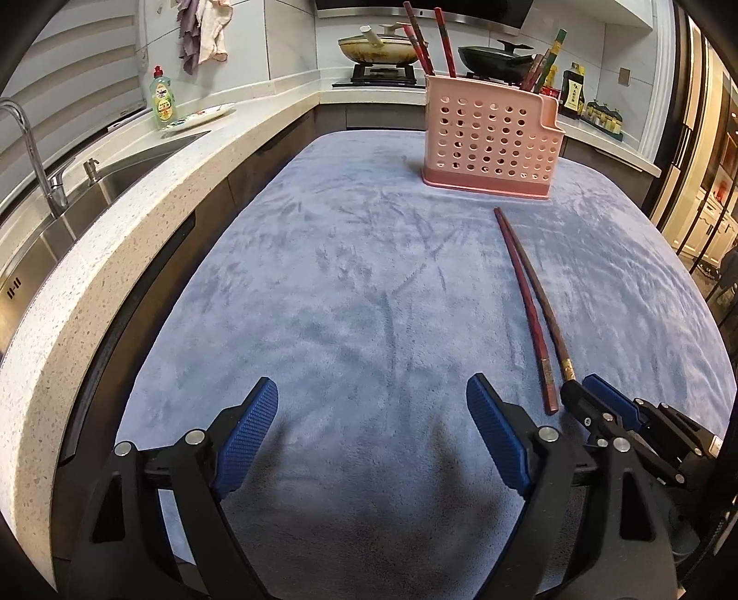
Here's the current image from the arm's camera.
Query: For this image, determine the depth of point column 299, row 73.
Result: 80.5 centimeters
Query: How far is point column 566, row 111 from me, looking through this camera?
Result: 77.1 centimeters
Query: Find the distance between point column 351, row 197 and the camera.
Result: 31.8 centimeters
